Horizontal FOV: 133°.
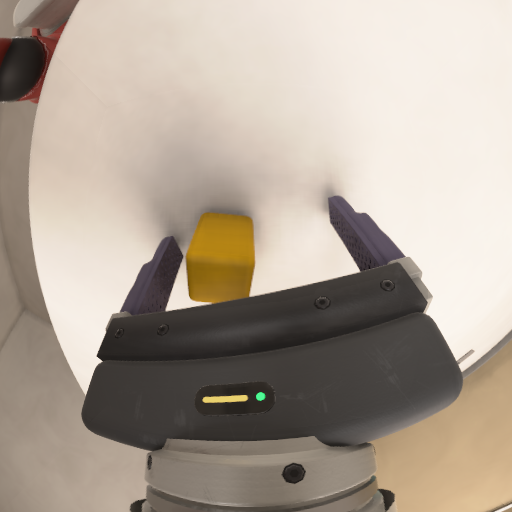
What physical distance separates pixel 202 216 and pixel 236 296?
5.9cm

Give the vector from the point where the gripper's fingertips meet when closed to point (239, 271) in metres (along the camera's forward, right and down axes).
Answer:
(-0.036, -0.005, 0.028)

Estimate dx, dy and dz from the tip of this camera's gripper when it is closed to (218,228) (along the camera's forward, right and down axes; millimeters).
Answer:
(-18, -19, 3)

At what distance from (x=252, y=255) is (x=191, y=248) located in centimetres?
3.3

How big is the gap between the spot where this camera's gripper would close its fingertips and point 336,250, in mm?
78

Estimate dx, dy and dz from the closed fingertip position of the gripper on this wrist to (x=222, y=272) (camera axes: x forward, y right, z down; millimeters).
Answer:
(-36, -14, 28)

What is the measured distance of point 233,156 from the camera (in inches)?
5.15

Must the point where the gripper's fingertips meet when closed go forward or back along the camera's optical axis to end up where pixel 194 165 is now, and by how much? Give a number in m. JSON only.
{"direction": "back", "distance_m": 0.019}

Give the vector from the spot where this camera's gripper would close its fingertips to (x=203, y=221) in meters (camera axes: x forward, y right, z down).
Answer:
(-0.013, -0.030, -0.003)

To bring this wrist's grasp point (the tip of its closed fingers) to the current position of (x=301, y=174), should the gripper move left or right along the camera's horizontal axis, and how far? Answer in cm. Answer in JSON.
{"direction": "right", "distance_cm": 3.4}

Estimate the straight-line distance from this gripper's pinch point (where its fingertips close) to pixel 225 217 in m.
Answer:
0.019

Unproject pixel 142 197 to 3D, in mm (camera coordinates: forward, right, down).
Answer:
(143, -83, -43)

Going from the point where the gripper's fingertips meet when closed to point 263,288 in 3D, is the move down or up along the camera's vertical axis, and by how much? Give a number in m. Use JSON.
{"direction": "down", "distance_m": 0.049}

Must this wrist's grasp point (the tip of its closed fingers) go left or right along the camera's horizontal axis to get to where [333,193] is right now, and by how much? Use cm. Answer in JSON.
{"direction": "right", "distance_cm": 5.9}

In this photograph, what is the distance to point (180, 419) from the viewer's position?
1.56 inches

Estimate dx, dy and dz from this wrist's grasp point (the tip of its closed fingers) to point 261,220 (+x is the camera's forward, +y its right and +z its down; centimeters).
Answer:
(0.8, 0.8, -0.6)

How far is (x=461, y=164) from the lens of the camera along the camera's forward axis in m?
0.125

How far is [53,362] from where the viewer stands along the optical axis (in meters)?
1.319

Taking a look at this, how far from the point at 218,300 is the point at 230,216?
0.188 ft

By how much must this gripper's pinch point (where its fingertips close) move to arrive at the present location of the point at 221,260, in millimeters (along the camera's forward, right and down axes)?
(-39, -14, 22)
